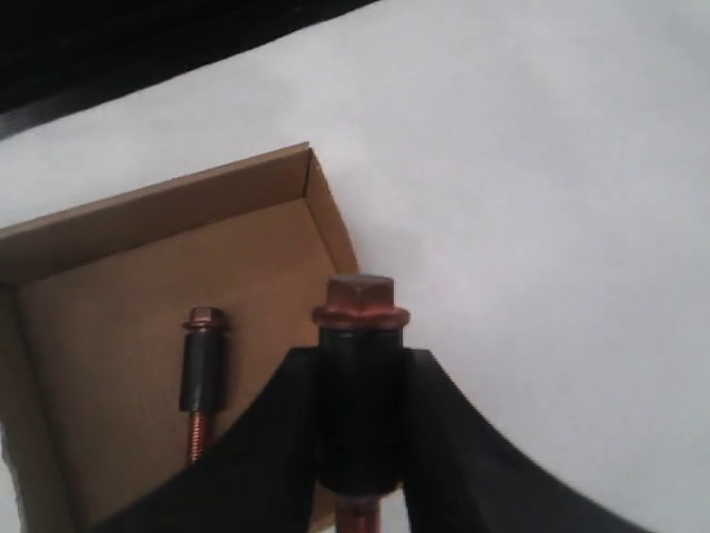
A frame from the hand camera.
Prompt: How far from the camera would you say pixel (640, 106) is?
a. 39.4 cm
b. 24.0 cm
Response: a. 39.4 cm

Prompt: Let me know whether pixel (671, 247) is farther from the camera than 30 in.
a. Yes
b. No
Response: b. No

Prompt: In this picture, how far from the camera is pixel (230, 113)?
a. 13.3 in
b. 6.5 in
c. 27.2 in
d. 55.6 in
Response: a. 13.3 in

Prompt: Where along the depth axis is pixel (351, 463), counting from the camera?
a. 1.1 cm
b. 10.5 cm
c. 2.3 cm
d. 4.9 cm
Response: b. 10.5 cm

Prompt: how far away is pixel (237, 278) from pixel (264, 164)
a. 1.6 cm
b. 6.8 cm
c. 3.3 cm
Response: b. 6.8 cm

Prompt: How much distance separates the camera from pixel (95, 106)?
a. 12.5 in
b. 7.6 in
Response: a. 12.5 in

